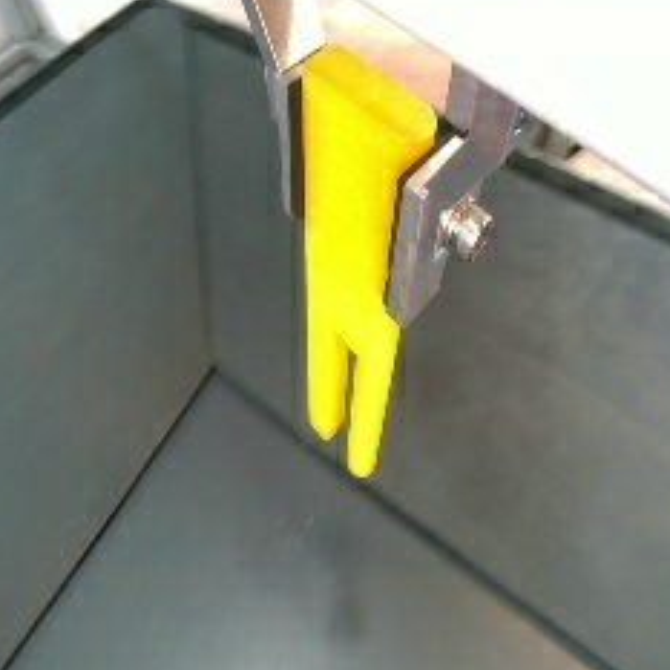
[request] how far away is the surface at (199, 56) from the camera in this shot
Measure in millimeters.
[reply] 389 mm or so.
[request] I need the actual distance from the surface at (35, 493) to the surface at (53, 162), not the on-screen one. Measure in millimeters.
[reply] Around 180 mm, point to point.
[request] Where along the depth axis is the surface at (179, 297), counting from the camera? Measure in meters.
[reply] Roughly 0.38 m from the viewpoint.
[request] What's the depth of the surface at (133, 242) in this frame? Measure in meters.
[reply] 0.36 m from the camera.
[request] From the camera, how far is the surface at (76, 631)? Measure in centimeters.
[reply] Around 31 cm.
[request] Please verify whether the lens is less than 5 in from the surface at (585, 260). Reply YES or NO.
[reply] NO.
